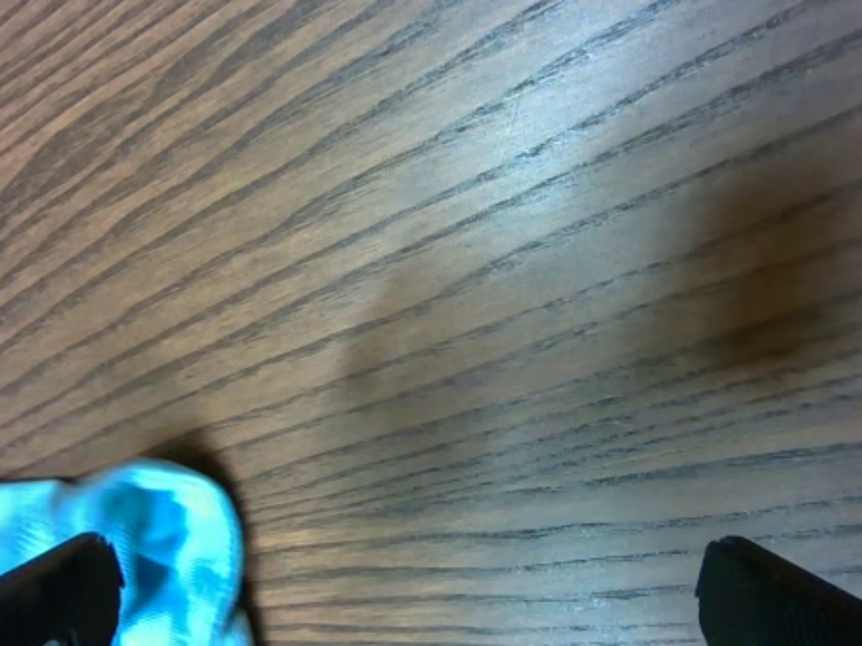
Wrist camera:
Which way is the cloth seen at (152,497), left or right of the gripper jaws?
left
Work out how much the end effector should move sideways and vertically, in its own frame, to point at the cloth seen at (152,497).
left: 7.3 centimeters, down: 4.2 centimeters
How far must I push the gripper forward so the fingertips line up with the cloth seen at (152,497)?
6.9 centimeters
